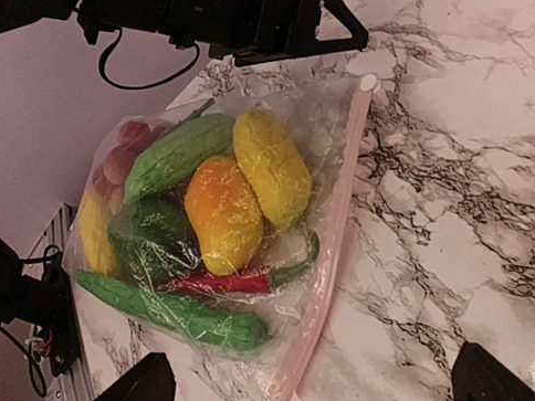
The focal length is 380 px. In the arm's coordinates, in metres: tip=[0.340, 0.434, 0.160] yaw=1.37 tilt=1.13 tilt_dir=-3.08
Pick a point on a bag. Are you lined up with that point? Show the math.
Bag: at (208, 231)
Where the gripper would land if lowered vertically: (426, 386)
Gap right in the image ≈ -0.142 m
Gap up in the image ≈ 0.121 m
Image right, in the arm's axes = (cos(yaw), sin(yaw)) = (cos(1.37), sin(1.37)) = (0.199, 0.980)
Image up, in the arm's axes = (-sin(yaw), cos(yaw)) = (-0.980, 0.199)
Move = gap right × image right + gap up × image up = -0.142 × (0.199, 0.980) + 0.121 × (-0.980, 0.199) = (-0.147, -0.115) m
Target = tip + move = (0.340, 0.434) + (-0.147, -0.115) = (0.193, 0.319) m
Distance to move = √((-0.147)² + (-0.115)²) = 0.187 m
Lined up (within 0.02 m)? 0.187 ≥ 0.02, so no
